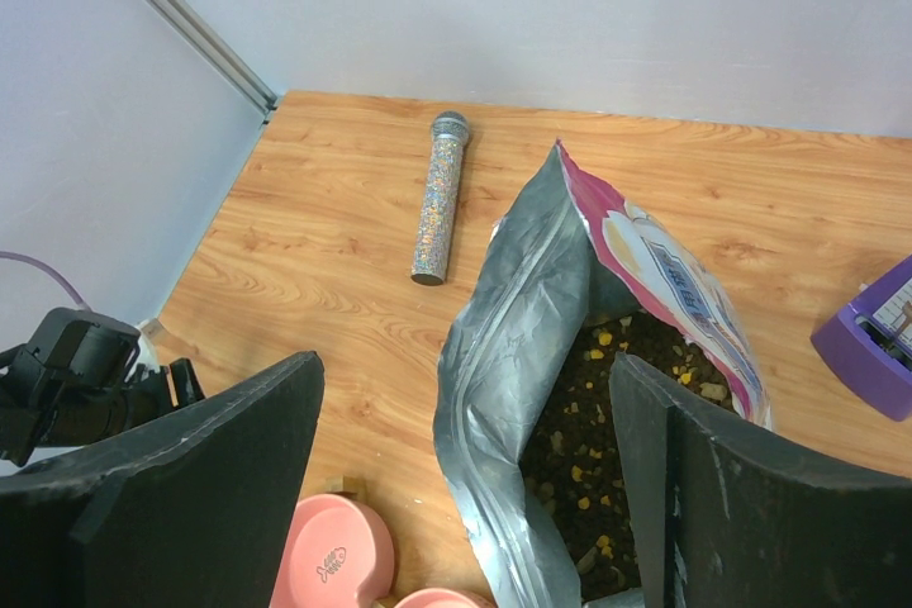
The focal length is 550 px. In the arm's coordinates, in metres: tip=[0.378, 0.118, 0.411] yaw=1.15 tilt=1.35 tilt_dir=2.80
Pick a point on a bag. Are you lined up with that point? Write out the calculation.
Bag: pixel (551, 290)
Going straight down, the gripper lands at: (627, 505)
Error right in the image: about 0.000 m
Error up in the image: about 0.085 m
Image right, in the arm's axes = (cos(yaw), sin(yaw)) = (cos(1.15), sin(1.15)) = (0.408, 0.913)
Image up, in the arm's axes = (-sin(yaw), cos(yaw)) = (-0.913, 0.408)
Move = error right * image right + error up * image up = 0.000 * (0.408, 0.913) + 0.085 * (-0.913, 0.408) = (-0.078, 0.035) m
New position = tip + move = (0.378, 0.118) + (-0.078, 0.035) = (0.300, 0.153) m
Distance to move = sqrt((-0.078)^2 + 0.035^2) = 0.085 m
Lined up (within 0.02 m)? 0.085 >= 0.02, so no
